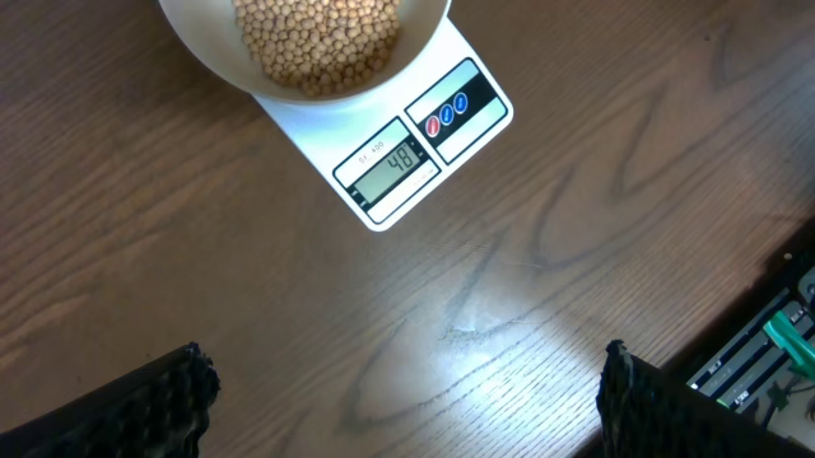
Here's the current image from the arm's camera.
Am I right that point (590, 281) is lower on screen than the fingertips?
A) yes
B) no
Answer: B
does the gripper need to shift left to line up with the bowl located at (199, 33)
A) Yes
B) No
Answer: A
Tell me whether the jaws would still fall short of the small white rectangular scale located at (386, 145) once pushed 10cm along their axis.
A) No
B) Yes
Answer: B
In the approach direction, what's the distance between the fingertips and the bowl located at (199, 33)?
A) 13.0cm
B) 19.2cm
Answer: B
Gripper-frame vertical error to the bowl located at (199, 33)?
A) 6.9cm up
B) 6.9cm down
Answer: A
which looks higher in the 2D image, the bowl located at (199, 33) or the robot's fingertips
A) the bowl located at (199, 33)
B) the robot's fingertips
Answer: A
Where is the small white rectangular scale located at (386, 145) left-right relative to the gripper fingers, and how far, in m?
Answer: 0.018m left.
